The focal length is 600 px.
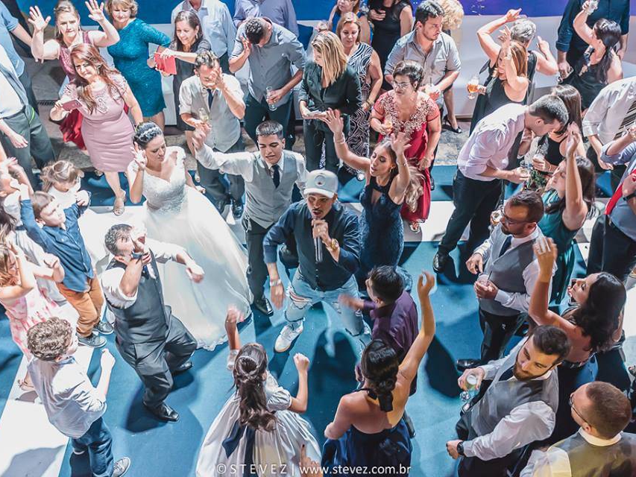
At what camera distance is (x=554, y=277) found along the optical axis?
153 inches

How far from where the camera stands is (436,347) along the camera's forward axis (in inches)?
163

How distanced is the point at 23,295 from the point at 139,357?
2.36 feet

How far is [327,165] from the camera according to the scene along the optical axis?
209 inches

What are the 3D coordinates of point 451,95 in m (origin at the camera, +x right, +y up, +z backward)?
(1.35, 1.45, -6.09)

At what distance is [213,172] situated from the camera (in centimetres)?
483

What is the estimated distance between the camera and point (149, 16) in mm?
6749

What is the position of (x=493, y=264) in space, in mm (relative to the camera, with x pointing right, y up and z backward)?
(983, -148, -3392)

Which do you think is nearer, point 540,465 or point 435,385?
point 540,465

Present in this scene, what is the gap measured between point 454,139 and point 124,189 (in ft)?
10.8

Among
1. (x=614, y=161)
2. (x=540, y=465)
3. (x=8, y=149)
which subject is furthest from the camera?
(x=8, y=149)

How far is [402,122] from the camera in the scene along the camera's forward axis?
4.34 m

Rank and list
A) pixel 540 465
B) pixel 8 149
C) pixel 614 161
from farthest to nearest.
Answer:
pixel 8 149
pixel 614 161
pixel 540 465

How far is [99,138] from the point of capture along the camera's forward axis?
4.79 meters

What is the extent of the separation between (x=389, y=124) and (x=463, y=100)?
234 centimetres

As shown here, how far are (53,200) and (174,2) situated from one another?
384cm

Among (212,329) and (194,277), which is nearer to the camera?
(194,277)

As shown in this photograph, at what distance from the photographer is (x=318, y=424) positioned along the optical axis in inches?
146

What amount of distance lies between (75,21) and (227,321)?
3333mm

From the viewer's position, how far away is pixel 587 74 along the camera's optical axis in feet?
17.0

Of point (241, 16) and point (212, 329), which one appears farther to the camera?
point (241, 16)

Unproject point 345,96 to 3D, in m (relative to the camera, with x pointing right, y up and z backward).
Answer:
(0.22, 1.11, -4.71)

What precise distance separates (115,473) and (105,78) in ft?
9.14
